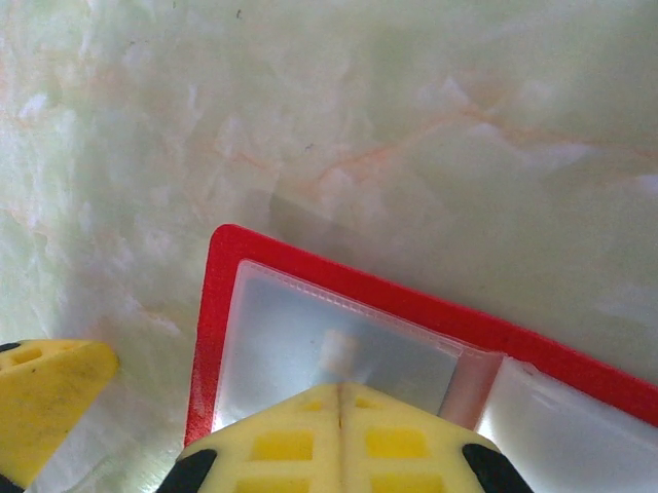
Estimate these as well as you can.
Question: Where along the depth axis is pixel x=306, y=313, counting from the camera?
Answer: around 100 millimeters

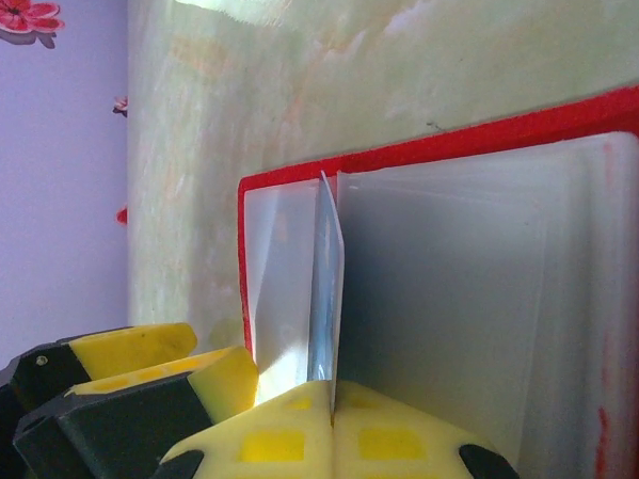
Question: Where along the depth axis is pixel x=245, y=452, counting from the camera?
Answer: around 67 millimeters

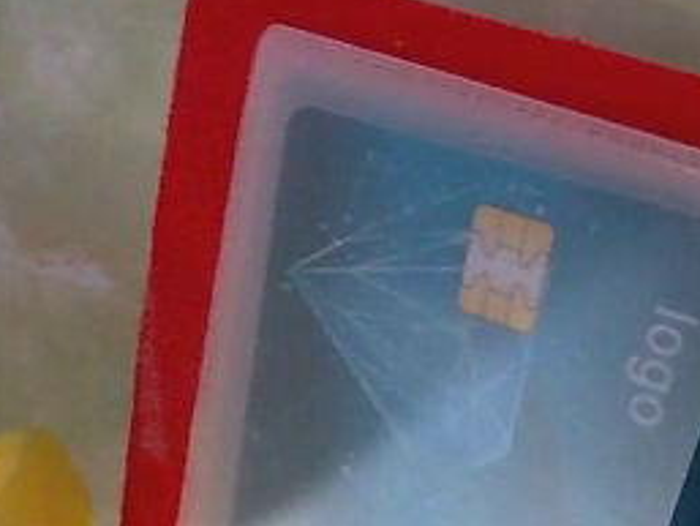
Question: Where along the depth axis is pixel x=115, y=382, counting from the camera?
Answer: around 164 millimeters

